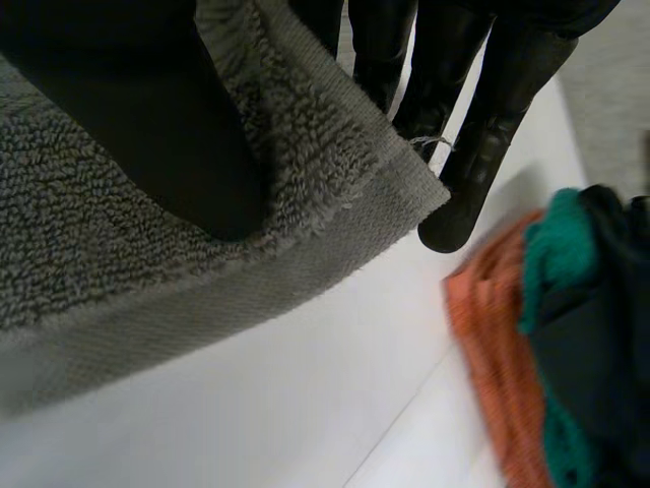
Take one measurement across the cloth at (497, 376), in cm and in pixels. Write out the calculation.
Actual span ≈ 16.7 cm
Endpoints: (492, 242), (501, 465)
Span in pixels = √((501 - 492)² + (465 - 242)²) = 223 px
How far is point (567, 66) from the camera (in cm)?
54.8
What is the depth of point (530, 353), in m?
0.259
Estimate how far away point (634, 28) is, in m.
0.489
